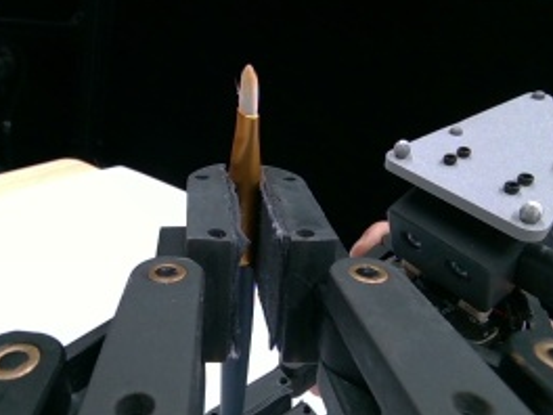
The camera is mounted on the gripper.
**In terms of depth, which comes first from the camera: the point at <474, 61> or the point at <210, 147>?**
point at <474, 61>

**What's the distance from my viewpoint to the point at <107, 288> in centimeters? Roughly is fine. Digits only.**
38

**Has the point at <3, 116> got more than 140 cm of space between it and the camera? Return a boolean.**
False

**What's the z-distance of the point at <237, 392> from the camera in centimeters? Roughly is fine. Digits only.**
13

